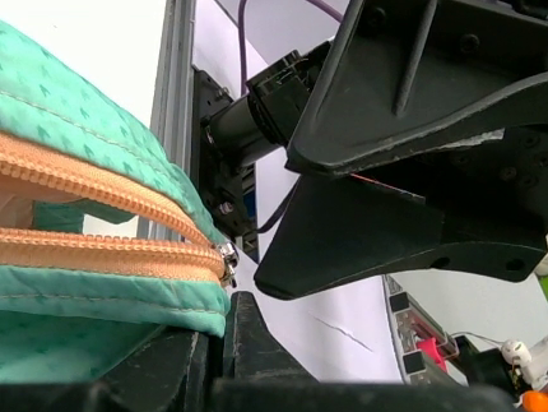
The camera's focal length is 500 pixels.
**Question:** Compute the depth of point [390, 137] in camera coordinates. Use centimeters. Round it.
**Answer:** 13cm from the camera.

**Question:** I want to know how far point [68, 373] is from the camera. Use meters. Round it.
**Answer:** 0.10m.

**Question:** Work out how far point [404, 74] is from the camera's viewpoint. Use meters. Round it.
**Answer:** Point [404, 74] sits about 0.15m away.

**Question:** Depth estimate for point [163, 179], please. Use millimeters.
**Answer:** It's about 112mm away.

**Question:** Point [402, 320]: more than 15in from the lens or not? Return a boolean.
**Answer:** true

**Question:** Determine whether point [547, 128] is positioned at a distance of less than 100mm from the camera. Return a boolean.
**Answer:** false

